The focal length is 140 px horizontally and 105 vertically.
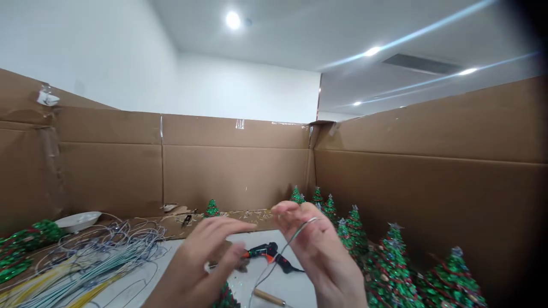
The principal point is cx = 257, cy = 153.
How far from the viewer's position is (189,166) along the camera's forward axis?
644 millimetres

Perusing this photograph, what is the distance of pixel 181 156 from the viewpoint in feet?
2.051

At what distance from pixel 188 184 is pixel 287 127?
2.033 feet

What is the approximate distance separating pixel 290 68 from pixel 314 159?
5.221 feet

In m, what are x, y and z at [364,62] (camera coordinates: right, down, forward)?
(1.461, -1.652, 1.852)

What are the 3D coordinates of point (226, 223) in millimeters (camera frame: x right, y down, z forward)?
(-39, 118, 174)

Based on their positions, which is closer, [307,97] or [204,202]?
[204,202]

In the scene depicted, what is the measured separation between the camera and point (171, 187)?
25.35 inches

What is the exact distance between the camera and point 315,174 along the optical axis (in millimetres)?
794

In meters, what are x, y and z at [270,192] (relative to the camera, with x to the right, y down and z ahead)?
(0.072, 0.283, 0.747)

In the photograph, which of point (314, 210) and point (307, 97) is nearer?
point (314, 210)

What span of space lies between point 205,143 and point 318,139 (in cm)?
58.8

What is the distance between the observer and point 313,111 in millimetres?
2144

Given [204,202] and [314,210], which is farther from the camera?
[204,202]

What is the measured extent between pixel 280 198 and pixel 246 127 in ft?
1.803

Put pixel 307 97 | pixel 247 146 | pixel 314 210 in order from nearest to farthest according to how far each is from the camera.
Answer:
pixel 314 210
pixel 247 146
pixel 307 97

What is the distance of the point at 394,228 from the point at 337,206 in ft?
1.592

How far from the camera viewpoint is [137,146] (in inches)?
23.05

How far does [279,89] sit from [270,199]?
5.391 ft

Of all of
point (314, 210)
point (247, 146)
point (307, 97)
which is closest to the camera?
point (314, 210)

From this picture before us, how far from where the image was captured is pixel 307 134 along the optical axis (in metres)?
0.742

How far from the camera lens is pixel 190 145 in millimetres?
628

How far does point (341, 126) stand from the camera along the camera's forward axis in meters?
0.603
